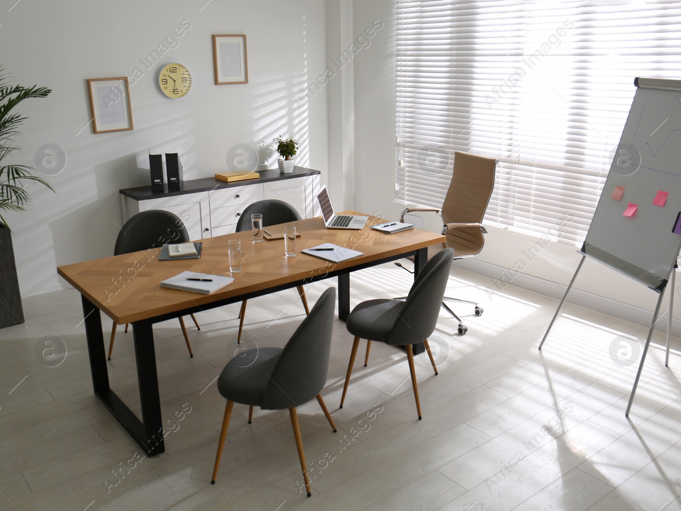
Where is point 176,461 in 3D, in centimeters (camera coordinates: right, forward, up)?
(-80, 297, -101)

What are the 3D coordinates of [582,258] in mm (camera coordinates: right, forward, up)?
(1532, 3849, -21)

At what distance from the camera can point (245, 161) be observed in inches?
241

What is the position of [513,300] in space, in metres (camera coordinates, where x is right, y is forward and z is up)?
(1.43, 5.01, -0.37)

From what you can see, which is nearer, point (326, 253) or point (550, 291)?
point (326, 253)

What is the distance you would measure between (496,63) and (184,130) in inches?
113

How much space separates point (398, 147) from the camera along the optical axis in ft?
20.8

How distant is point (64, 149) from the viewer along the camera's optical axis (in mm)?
5060

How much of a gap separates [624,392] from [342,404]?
65.5 inches

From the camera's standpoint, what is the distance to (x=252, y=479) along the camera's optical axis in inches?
111

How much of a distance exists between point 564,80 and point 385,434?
10.2ft

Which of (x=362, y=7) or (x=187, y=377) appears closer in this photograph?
(x=187, y=377)

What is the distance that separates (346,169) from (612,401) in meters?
4.07

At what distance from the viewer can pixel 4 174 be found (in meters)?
4.81

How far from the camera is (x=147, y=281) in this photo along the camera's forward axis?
10.5 feet

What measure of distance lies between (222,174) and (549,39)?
3092mm

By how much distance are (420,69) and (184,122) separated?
2.33 metres

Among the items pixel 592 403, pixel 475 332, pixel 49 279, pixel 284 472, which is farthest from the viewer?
pixel 49 279

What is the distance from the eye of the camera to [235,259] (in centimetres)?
331

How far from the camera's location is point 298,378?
262 centimetres

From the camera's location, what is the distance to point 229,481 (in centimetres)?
282

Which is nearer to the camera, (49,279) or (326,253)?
(326,253)

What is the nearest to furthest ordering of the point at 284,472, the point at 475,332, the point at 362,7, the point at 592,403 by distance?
the point at 284,472
the point at 592,403
the point at 475,332
the point at 362,7
